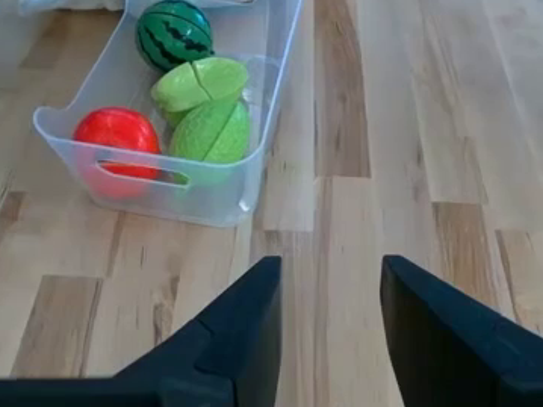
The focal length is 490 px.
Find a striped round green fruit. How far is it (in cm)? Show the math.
Location: (173, 31)
Opposite edges: (138, 45), (206, 20)
Span in pixels = sqrt((206 - 138)**2 + (45 - 20)**2) = 72 px
Actual span ~ 5.8 cm
Depth = focal length * actual span / span in pixels = 490 * 5.8 / 72 = 39.5 cm
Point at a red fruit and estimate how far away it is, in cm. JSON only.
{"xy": [117, 127], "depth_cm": 30.7}
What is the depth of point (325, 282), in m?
0.32
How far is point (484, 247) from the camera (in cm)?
34.6
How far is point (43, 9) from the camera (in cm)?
44.2
